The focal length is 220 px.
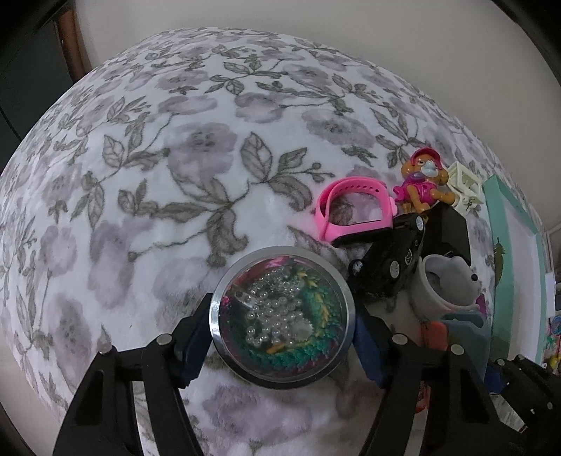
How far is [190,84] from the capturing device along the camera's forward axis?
0.20 m

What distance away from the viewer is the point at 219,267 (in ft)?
0.42

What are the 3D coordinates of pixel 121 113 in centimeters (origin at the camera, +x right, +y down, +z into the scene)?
(-18.8, -15.2, 17.0)

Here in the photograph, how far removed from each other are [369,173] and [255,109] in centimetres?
12.5

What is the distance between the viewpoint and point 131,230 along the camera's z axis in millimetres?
128

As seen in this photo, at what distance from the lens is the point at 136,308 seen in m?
0.11

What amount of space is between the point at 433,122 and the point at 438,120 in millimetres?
30

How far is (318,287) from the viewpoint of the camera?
100mm

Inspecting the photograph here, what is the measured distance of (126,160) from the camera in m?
0.15

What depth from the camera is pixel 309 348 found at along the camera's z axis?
90 millimetres

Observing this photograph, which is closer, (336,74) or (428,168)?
(428,168)

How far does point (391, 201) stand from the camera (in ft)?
0.46

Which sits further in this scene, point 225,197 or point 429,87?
point 429,87

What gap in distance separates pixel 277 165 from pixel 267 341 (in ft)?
0.41

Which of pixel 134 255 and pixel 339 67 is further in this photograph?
pixel 339 67

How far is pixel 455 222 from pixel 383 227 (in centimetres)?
8.3

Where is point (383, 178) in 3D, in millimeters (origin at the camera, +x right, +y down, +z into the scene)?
(94, -57, 174)

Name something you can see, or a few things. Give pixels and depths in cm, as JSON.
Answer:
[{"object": "round metal tin", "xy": [282, 317], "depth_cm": 9.4}, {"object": "floral blanket", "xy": [175, 175], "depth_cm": 14.8}]
